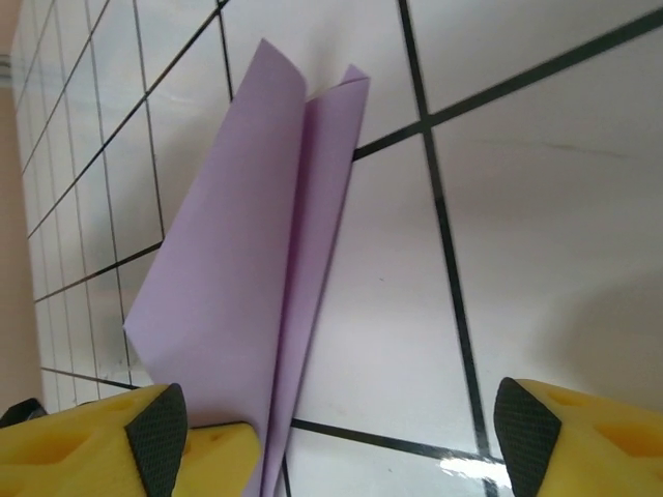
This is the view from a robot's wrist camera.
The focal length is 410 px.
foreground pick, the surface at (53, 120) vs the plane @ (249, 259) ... plane @ (249, 259)
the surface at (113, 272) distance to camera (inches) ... 13.5
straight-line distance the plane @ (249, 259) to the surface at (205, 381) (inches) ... 2.1
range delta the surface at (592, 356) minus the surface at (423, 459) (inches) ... -1.4
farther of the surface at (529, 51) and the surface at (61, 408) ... surface at (61, 408)
